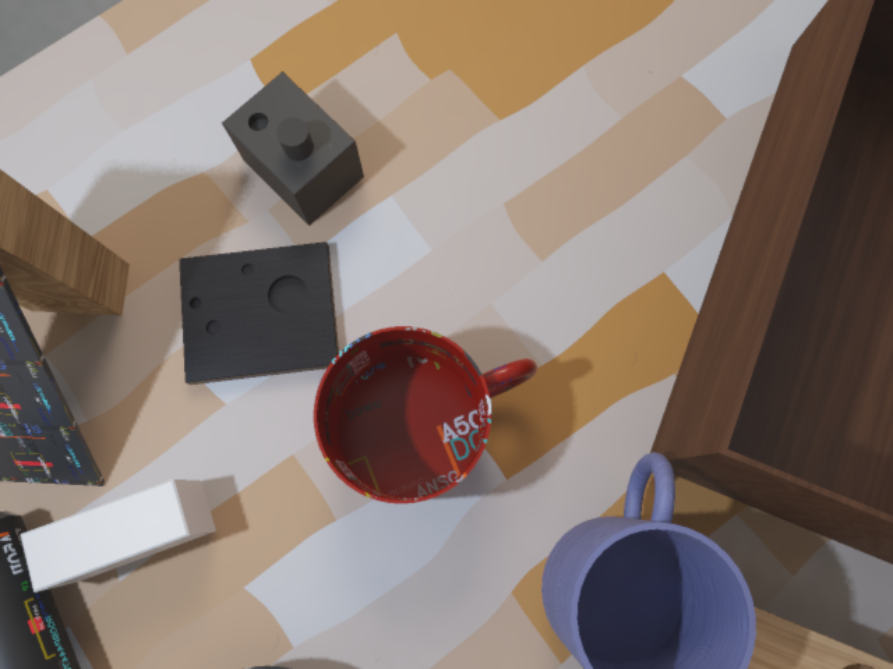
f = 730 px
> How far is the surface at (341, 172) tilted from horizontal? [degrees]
90 degrees.
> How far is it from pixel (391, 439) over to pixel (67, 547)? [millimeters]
186 mm.
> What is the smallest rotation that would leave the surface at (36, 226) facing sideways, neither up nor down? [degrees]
0 degrees.
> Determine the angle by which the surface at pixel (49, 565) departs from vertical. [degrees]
90 degrees.
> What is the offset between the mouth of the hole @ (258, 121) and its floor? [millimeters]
8 mm.
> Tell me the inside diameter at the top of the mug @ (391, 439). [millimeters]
89 mm.
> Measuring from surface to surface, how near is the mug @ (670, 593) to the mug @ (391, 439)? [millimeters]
68 mm.
